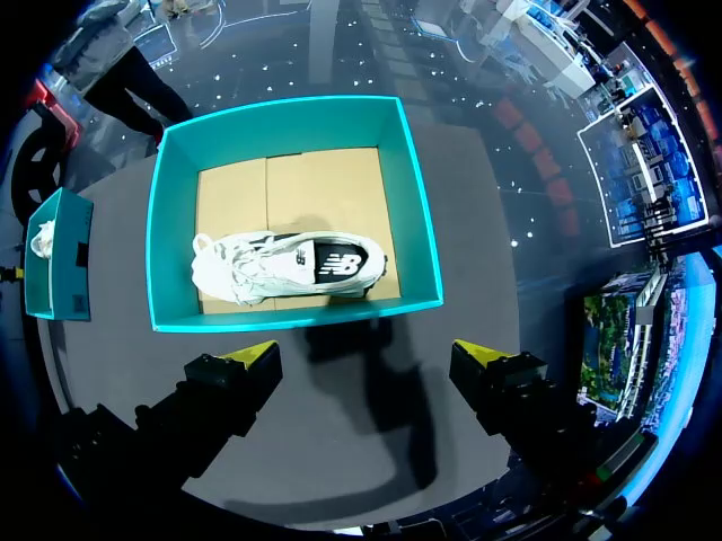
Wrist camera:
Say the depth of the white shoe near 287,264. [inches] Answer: about 11.1 inches
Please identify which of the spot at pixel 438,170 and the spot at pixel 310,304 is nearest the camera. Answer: the spot at pixel 310,304
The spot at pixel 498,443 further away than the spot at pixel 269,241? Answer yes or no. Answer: yes
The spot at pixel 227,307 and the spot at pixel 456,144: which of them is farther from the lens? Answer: the spot at pixel 456,144
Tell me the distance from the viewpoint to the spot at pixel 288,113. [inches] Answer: about 11.5 inches
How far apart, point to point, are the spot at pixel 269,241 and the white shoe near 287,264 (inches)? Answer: about 1.9 inches
